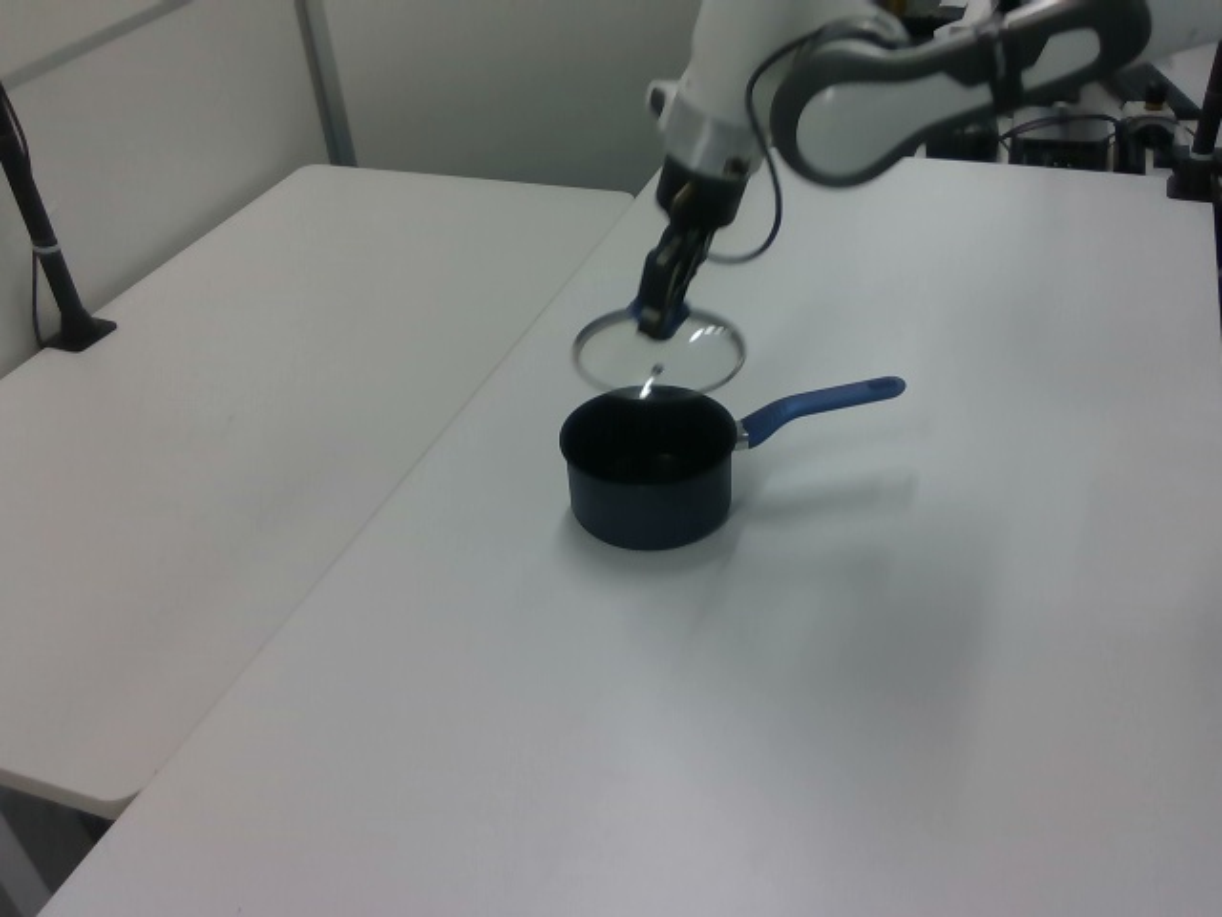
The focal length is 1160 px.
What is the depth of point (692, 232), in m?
1.01
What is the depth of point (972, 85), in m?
0.80
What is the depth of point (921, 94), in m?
0.81
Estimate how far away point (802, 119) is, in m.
0.83
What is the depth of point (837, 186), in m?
0.87
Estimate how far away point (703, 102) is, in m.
0.93
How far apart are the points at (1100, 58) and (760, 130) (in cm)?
26.0
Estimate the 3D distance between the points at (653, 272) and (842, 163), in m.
0.22
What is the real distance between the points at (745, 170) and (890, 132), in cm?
15.6
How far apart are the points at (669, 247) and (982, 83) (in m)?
0.30
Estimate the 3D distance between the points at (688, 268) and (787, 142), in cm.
20.4
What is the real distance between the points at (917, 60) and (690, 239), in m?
0.27
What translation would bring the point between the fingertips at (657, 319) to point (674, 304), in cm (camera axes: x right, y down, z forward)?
1.7, -1.7, 1.6
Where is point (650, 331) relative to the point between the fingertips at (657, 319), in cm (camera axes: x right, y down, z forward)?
-0.9, 1.5, -3.9
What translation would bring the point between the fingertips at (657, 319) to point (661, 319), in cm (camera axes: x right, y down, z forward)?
0.2, 0.5, -4.3
